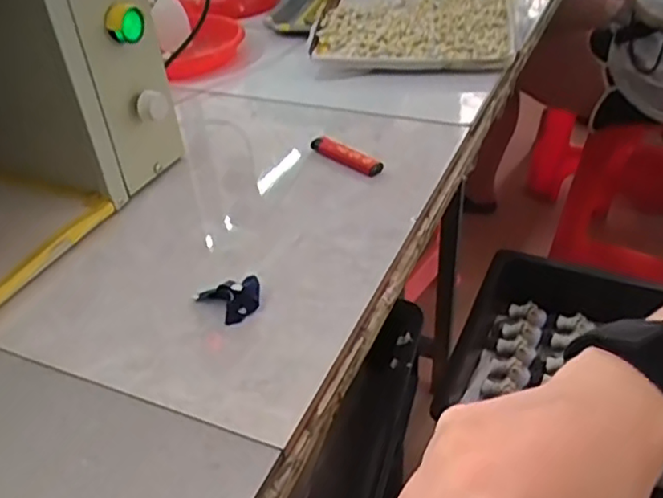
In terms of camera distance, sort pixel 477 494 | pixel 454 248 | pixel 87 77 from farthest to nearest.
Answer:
pixel 454 248 → pixel 87 77 → pixel 477 494

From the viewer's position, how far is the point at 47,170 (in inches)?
22.89

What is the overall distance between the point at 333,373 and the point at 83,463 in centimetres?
15.3

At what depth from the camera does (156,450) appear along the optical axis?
0.36 m

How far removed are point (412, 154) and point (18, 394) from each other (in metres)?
0.39

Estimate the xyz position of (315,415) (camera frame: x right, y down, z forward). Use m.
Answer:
(-0.010, 0.100, 0.383)

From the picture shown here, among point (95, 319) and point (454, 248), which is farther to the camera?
point (454, 248)

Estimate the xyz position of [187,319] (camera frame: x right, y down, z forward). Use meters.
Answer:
(-0.100, 0.049, 0.444)

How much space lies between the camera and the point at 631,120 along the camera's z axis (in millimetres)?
1244

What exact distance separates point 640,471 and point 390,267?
0.856ft

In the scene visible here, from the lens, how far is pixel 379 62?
2.413 ft

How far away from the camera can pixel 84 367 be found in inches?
16.43

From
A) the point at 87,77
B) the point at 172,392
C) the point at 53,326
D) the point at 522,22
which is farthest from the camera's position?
the point at 522,22

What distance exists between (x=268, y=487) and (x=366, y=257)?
195 mm

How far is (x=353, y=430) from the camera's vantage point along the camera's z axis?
2.236 ft

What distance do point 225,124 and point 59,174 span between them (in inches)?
7.40

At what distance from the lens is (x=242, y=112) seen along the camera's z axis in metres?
0.71

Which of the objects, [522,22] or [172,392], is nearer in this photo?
[172,392]

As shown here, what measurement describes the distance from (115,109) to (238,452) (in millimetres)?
317

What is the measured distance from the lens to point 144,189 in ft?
1.92

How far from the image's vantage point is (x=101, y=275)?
496 millimetres

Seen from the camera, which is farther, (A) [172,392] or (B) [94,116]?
(B) [94,116]

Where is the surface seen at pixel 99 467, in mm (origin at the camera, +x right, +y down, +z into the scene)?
(-129, 121, 356)
